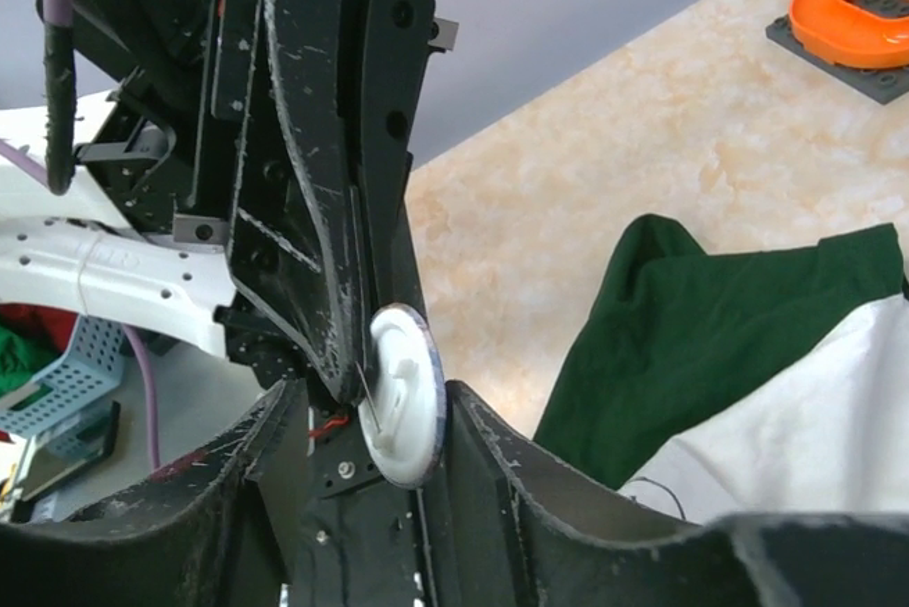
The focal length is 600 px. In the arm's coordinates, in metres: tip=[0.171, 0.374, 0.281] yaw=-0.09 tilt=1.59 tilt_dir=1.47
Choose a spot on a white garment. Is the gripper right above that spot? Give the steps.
White garment: at (847, 438)
Where the gripper would land: (371, 392)
Gap right in the image ≈ 0.128 m
Gap up in the image ≈ 0.063 m, after correcting for the viewing angle (in raw pixels, the point is below the landing spot)
Image right, in the arm's axes = (cos(yaw), sin(yaw)) = (cos(-0.09), sin(-0.09)) = (0.996, -0.090)
Image up, in the arm's axes = (-sin(yaw), cos(yaw)) = (0.090, 0.996)
Move = gap right × image right + gap up × image up = 0.128 × (0.996, -0.090) + 0.063 × (0.090, 0.996) = (0.133, 0.051) m
Goal = tip + move = (0.171, 0.374) + (0.133, 0.051) = (0.304, 0.425) m
Length of the move = √(0.133² + 0.051²) = 0.142 m
Lined up (within 0.02 m)? 0.142 ≥ 0.02, so no
